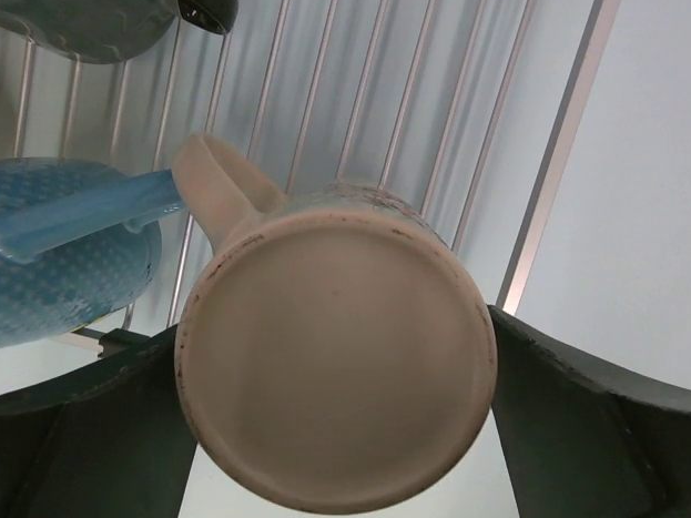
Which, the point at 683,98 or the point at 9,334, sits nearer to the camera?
the point at 9,334

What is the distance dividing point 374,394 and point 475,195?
195mm

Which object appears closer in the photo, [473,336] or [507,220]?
[473,336]

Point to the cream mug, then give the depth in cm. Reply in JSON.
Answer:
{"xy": [338, 372], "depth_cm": 10.5}

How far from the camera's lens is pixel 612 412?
0.065m

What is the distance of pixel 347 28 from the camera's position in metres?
0.250

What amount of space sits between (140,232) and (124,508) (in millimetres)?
141

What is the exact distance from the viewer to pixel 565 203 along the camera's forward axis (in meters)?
0.271

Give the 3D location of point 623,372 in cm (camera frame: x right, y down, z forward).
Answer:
(5.4, 2.2, 8.2)

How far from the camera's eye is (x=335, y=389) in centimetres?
10.5

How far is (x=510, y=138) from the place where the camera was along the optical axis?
264 millimetres

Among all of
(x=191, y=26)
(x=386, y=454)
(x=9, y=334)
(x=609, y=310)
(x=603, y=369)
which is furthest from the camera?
(x=609, y=310)

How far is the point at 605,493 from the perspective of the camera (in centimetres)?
6.9

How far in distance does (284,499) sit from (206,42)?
24.3 centimetres

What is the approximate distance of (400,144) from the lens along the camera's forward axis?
26.3 cm

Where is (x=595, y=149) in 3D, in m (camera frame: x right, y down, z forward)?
(0.155, -0.068, 0.265)

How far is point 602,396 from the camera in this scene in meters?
0.069

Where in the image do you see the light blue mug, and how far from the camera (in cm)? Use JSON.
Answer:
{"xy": [61, 260], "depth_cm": 16.2}

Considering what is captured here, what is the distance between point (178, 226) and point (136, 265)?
6.7cm
